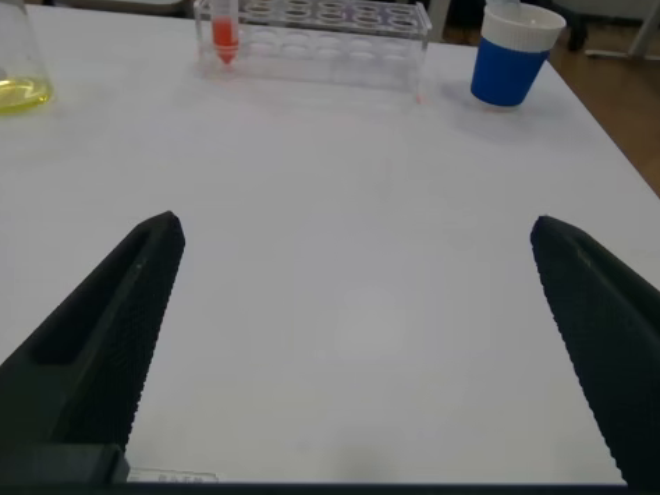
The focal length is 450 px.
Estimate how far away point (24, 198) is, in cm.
32.9
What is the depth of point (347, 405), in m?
0.238
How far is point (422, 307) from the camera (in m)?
0.289
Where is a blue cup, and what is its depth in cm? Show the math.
Pixel: (520, 27)
Edge pixels: (479, 49), (544, 61)
Apparent size = √((544 − 479)² + (61 − 49)²) = 66 px
Real size ≈ 6.5 cm
Depth = focal length × real size ÷ apparent size = 450 × 6.5 ÷ 66 = 44.3 cm
